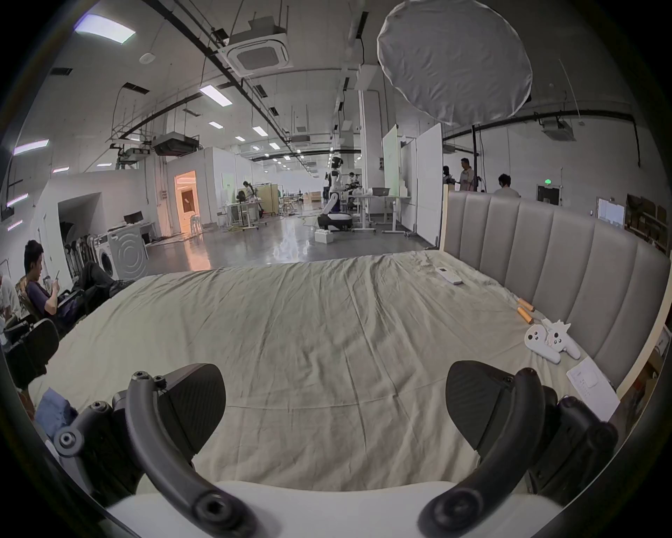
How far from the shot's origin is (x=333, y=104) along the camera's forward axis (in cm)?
562.8

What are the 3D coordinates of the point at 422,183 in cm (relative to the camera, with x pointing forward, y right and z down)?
(285.2, 140.7, -140.1)

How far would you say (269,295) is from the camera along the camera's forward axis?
68.2 centimetres

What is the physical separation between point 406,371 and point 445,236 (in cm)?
89.6

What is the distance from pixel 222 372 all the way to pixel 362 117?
664.1cm

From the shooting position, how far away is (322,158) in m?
6.524

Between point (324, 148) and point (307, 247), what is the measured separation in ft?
18.727

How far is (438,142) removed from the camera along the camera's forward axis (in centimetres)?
202.7

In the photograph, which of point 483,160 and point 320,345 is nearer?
point 320,345

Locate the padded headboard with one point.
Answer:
(563, 254)

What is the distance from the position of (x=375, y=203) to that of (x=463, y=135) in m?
5.797

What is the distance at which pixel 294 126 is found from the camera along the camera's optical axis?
6326 mm

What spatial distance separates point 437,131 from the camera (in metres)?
1.977

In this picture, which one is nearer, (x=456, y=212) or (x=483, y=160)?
(x=456, y=212)

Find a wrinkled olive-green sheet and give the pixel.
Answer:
(309,327)

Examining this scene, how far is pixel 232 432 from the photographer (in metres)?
0.230

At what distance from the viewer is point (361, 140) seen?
5.181 metres

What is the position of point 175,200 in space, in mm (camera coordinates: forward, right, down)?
(5431, -5872, -2507)
